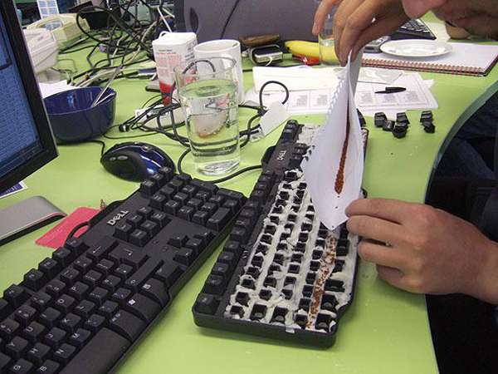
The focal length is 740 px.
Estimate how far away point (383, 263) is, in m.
1.022
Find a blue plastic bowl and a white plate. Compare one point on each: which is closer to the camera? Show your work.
Blue plastic bowl: pixel (80, 114), depth ≈ 140.3 cm
White plate: pixel (416, 48), depth ≈ 178.9 cm
Comparison: 140.3 < 178.9
Answer: blue plastic bowl
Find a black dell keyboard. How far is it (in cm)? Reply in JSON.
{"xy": [280, 258], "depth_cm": 104.4}
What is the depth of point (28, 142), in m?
1.212
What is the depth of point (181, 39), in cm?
152.4
